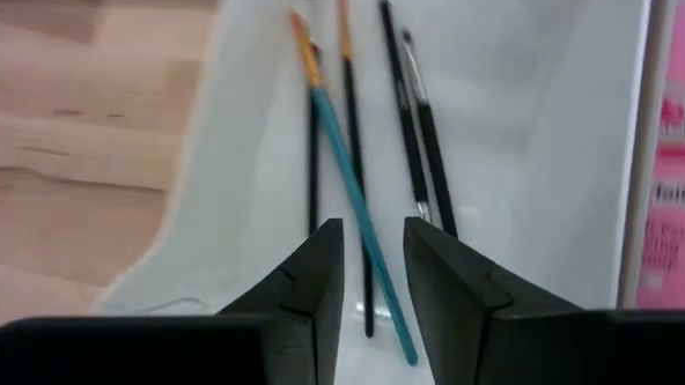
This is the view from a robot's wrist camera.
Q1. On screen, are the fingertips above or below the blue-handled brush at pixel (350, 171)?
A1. In the picture, the fingertips are below the blue-handled brush at pixel (350, 171).

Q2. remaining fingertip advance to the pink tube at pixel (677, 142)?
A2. 22 mm along the approach axis.

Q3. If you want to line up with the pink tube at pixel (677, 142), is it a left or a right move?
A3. Should be right.

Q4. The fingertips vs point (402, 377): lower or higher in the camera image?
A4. In the camera image, the fingertips appear higher than point (402, 377).

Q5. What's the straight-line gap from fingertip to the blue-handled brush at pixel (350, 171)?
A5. Approximately 77 mm.

